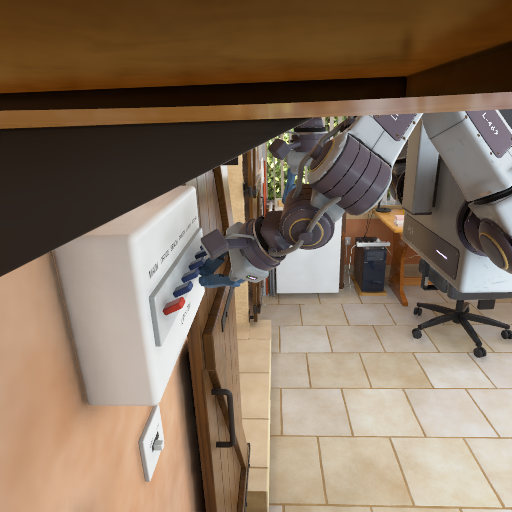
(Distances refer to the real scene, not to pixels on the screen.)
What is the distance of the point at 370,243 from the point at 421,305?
72.8 centimetres

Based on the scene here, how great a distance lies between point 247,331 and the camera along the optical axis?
2.850 m

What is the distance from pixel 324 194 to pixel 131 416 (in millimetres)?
425

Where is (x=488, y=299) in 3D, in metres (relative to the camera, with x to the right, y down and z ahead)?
(1.629, 0.305, 2.661)

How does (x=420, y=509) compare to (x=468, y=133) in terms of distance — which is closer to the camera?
(x=468, y=133)

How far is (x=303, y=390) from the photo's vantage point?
2402 mm

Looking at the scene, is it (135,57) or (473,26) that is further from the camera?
(135,57)

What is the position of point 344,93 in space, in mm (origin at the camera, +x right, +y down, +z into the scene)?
(56, -103, 240)

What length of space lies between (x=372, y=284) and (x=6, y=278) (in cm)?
357.6

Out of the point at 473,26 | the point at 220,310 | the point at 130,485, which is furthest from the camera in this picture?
the point at 220,310

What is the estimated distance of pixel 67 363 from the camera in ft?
1.286

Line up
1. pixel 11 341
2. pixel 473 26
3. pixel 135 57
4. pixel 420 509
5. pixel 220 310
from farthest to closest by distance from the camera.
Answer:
pixel 420 509 → pixel 220 310 → pixel 11 341 → pixel 135 57 → pixel 473 26

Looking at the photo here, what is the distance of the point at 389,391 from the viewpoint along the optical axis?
7.764 feet

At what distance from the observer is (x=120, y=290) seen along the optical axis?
1.224 ft

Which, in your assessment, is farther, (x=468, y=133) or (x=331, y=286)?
(x=331, y=286)

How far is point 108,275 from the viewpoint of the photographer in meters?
0.368

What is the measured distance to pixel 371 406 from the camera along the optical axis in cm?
224.9

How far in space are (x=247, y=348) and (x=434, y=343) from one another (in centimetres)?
141.2

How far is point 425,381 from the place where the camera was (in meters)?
2.443

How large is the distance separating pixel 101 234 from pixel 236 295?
2485 millimetres

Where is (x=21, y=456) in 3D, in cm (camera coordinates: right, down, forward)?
(-19.8, 16.9, 32.0)

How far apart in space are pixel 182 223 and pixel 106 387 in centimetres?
23.4

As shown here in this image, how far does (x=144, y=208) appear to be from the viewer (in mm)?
468
